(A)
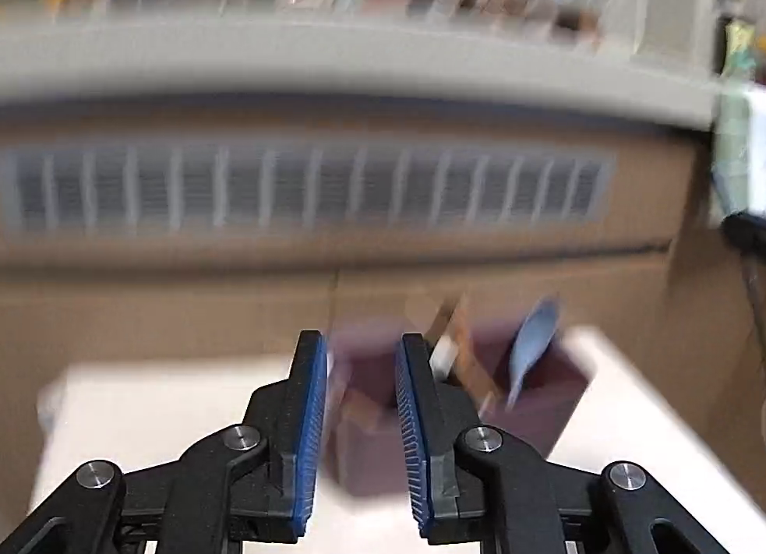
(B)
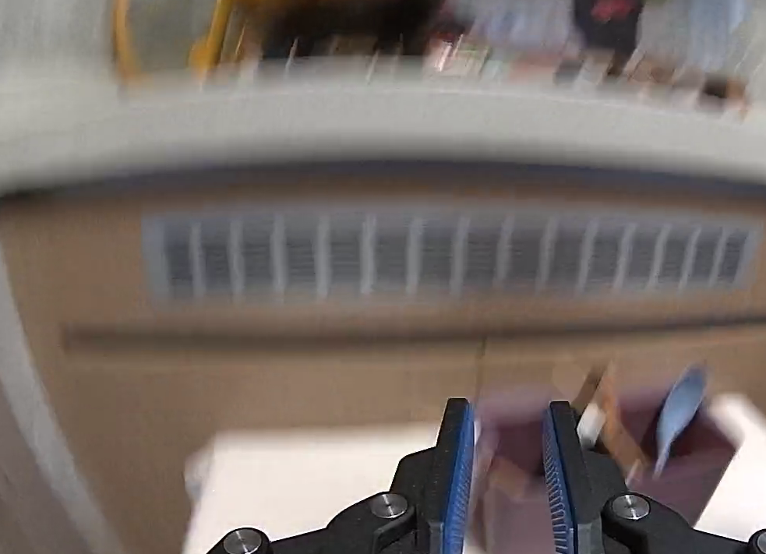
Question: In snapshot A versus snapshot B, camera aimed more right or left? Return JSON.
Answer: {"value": "right"}

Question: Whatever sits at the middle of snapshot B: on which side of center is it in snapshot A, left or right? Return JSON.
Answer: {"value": "left"}

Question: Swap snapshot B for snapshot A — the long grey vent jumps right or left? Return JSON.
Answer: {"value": "left"}

